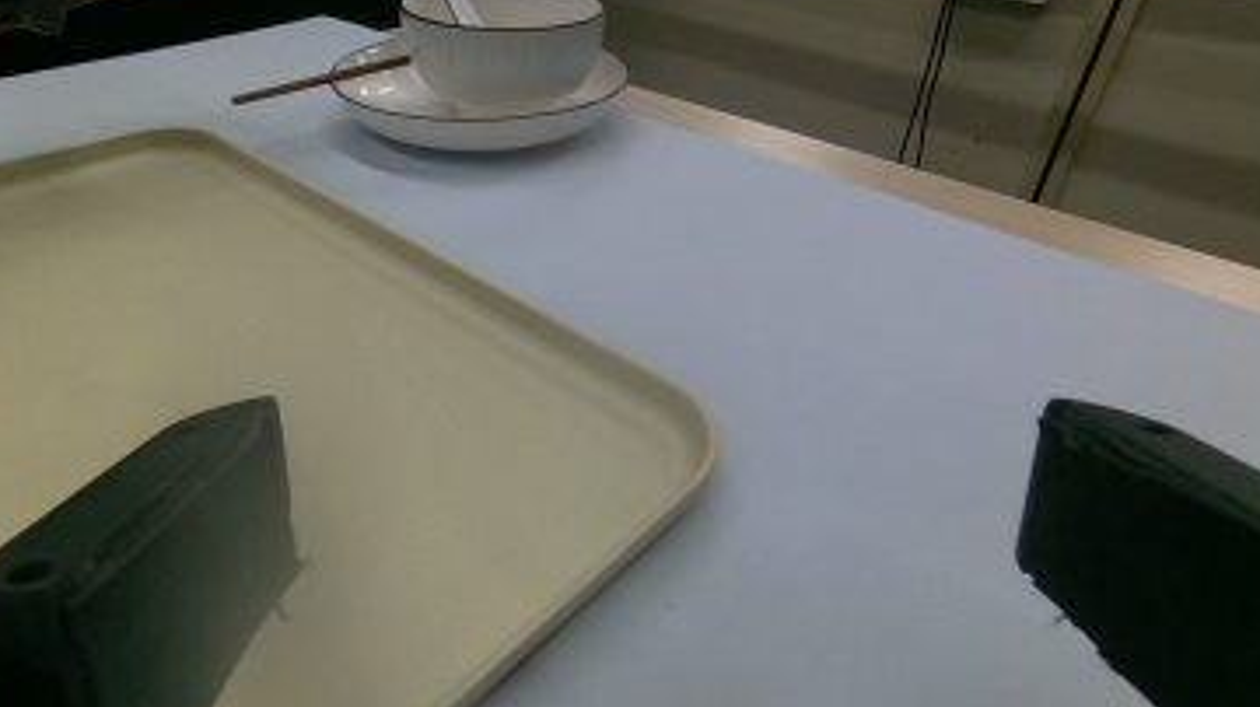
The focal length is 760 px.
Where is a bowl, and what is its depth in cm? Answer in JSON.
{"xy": [509, 68], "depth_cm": 41.1}
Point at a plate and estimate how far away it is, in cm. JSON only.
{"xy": [456, 134], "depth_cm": 40.7}
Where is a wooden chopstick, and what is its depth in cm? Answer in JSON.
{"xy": [362, 68], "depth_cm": 44.9}
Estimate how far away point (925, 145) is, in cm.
143.4
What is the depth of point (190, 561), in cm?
6.6
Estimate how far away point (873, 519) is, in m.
0.23
